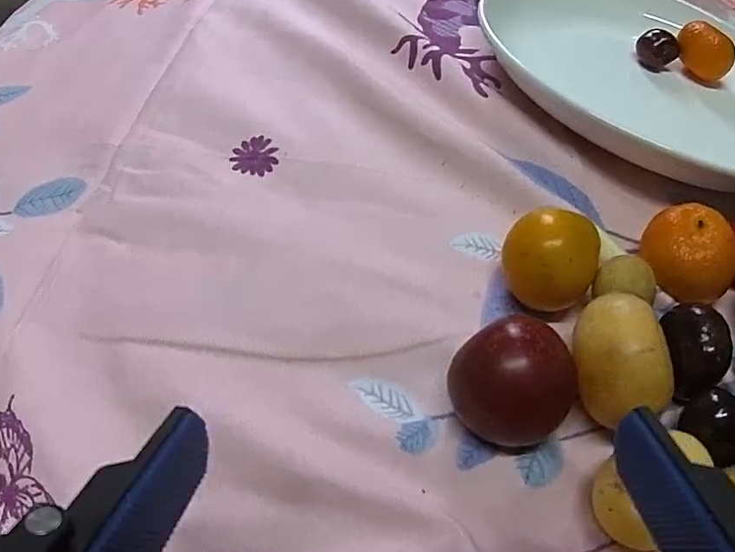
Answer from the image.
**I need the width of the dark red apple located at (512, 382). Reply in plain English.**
The estimated width of the dark red apple located at (512, 382) is 4.0 centimeters.

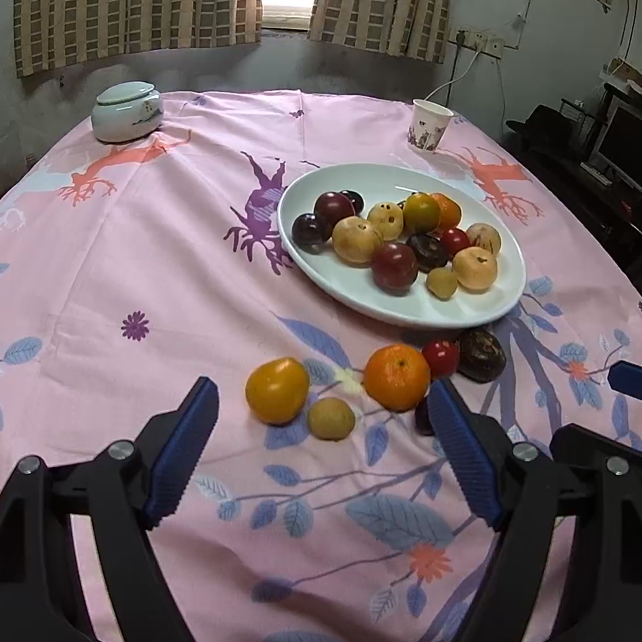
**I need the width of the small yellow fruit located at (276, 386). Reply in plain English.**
The estimated width of the small yellow fruit located at (276, 386) is 4.1 centimeters.

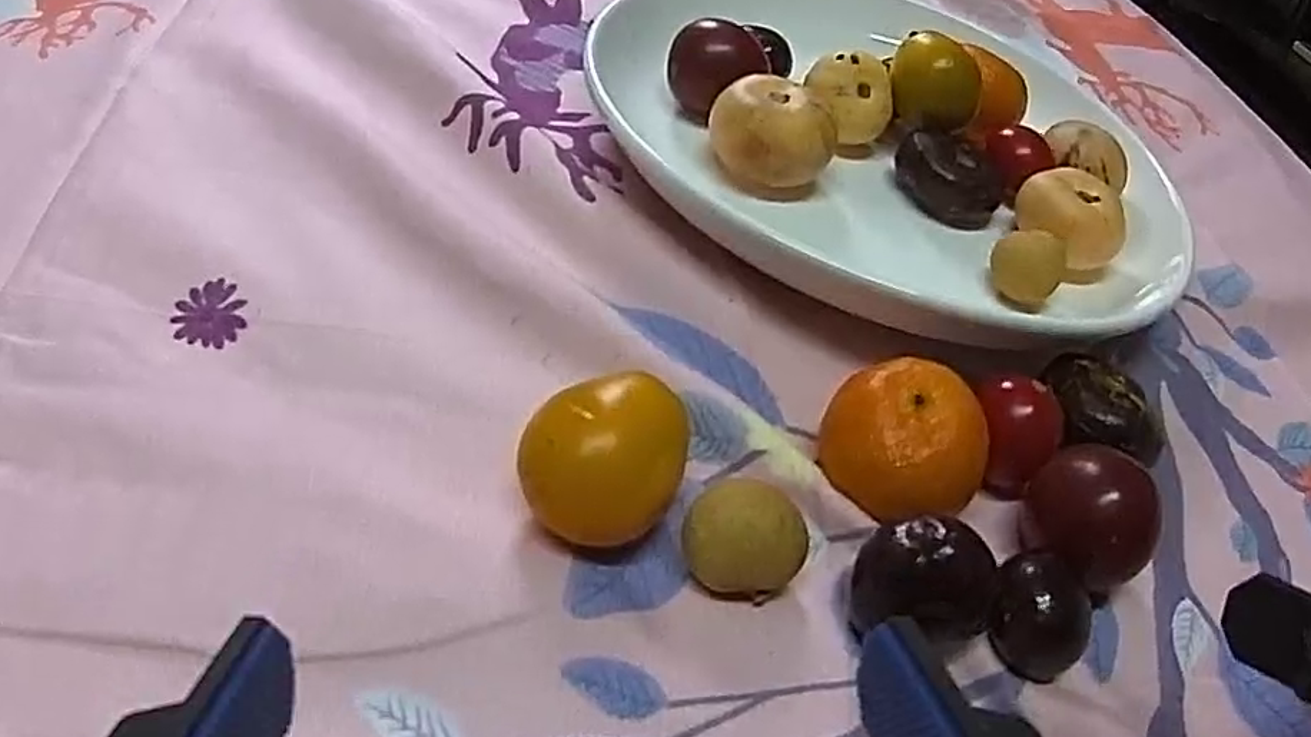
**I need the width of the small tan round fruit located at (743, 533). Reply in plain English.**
The estimated width of the small tan round fruit located at (743, 533) is 3.0 centimeters.

